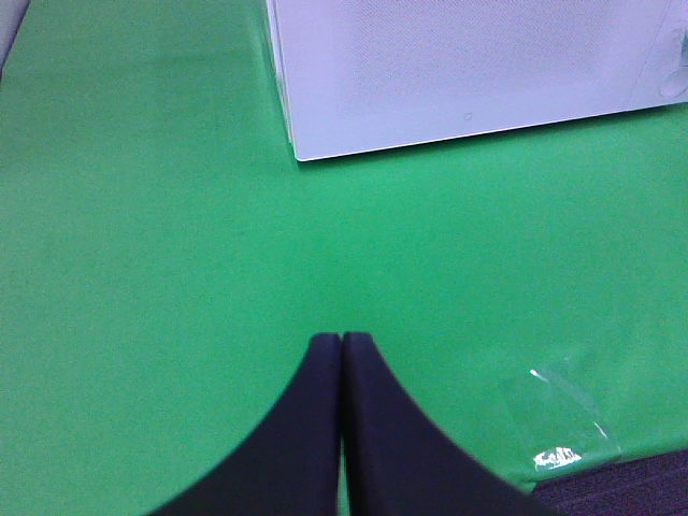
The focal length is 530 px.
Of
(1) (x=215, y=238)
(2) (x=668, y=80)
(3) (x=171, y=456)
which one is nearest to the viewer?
(3) (x=171, y=456)

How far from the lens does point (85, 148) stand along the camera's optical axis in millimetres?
575

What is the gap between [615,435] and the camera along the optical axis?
1.153 ft

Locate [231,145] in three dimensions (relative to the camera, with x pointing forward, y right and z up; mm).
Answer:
(569, -118, 95)

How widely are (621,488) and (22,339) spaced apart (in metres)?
0.440

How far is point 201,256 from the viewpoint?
469 millimetres

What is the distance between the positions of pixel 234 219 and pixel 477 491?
451 mm

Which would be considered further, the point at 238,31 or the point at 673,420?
the point at 238,31

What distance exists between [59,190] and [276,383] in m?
0.315

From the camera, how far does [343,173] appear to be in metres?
0.532

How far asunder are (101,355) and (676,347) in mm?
428

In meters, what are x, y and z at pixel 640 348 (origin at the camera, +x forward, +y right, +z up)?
(0.392, 0.218, -0.084)

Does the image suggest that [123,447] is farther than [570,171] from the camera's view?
No

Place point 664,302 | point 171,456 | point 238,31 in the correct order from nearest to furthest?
point 171,456, point 664,302, point 238,31

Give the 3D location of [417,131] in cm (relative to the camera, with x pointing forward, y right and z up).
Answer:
(53.3, 7.6, 10.3)

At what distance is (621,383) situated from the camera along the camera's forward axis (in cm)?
37.5

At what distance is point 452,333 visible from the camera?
15.97 inches

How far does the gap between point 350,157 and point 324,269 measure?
0.148m

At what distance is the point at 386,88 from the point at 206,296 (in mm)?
245

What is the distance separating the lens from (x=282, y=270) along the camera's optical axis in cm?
45.4

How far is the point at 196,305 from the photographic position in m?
0.433

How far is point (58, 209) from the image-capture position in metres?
0.515

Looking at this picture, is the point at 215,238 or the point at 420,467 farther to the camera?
the point at 215,238
